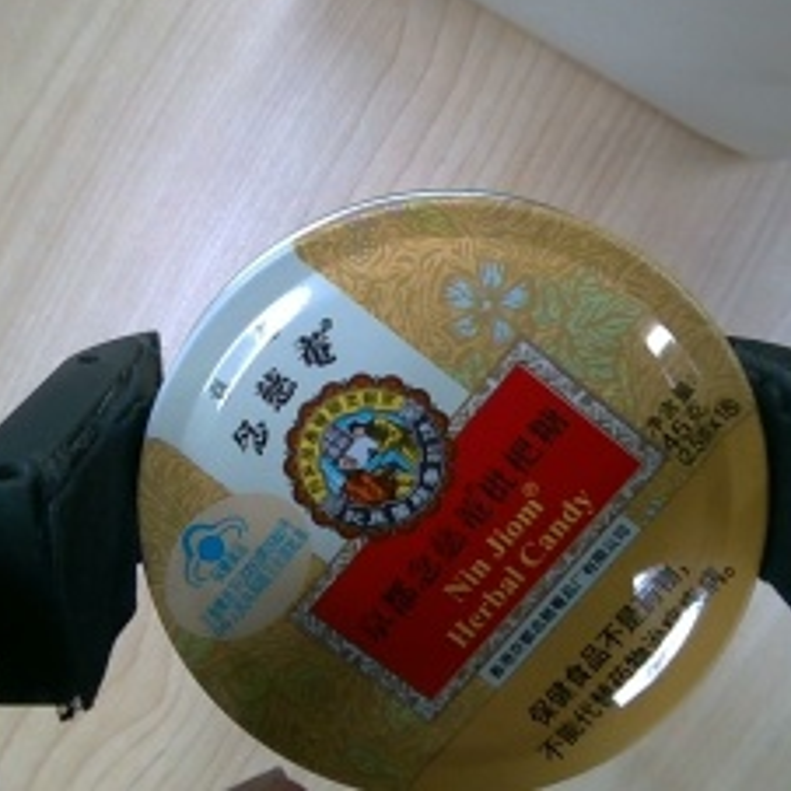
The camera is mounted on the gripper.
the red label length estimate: 1.4 in
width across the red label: 0.6 in
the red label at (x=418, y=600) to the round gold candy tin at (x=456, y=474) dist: 0.6 in
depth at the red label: 3.3 in
